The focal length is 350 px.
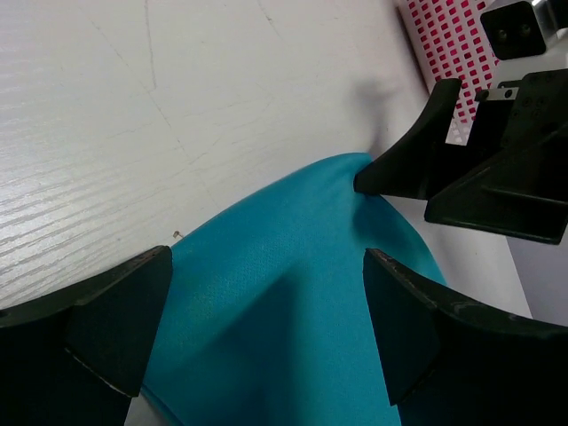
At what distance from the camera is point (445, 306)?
3.28 inches

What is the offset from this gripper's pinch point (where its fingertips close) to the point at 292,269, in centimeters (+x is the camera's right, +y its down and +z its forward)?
(1.4, 1.2, 4.3)

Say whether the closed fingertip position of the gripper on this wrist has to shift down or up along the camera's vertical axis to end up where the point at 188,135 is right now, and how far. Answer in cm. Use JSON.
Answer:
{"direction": "up", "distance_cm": 5.8}

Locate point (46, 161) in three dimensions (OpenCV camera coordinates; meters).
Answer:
(-0.087, -0.021, 0.130)

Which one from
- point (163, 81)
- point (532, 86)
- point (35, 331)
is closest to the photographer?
point (35, 331)

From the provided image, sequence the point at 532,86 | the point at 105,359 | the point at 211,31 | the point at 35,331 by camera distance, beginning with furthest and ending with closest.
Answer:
the point at 532,86 → the point at 211,31 → the point at 105,359 → the point at 35,331

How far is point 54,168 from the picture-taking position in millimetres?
131

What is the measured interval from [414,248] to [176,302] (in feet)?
0.67

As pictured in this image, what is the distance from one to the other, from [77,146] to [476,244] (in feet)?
1.69

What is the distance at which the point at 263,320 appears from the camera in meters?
0.17

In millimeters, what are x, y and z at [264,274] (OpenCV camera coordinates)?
(-7, 30, 177)

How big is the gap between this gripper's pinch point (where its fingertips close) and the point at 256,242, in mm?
31

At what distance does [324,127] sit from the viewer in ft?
0.88

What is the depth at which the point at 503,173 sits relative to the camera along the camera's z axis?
0.20m

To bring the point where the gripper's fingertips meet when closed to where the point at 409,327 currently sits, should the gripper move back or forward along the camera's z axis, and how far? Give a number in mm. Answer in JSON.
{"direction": "back", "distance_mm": 53}

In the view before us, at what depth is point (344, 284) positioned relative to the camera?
0.719 ft

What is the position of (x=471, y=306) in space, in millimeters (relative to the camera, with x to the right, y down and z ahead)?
(47, 22, 84)

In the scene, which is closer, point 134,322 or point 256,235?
point 134,322

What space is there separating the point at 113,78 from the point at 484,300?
1.672 feet

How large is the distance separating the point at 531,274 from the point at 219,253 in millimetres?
748

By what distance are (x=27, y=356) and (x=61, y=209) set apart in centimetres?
7.8

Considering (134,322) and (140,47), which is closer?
(134,322)

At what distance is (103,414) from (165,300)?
54mm

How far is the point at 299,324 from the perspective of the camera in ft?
0.61

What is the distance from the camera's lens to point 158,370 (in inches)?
5.39

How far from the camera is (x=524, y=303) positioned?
2.122 feet

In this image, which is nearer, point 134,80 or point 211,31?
point 134,80
